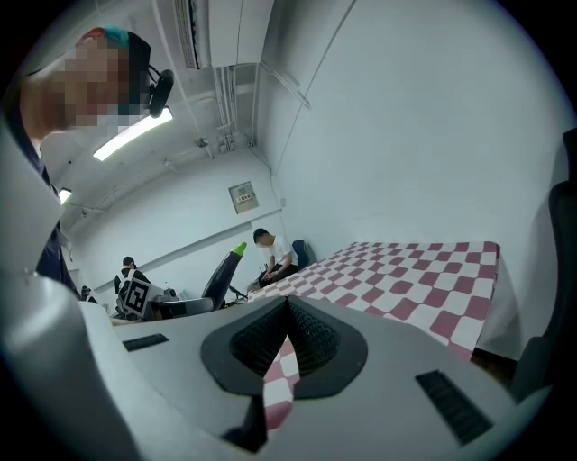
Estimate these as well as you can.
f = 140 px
the spot at pixel [242, 234] to the cloth at [406, 270] dist ... 257 centimeters
shallower of the cloth at [406, 270] and the spot at pixel [277, 150] ... The cloth at [406, 270]
how much farther the spot at pixel [302, 165] is than the spot at pixel [368, 305] ... 111 centimeters
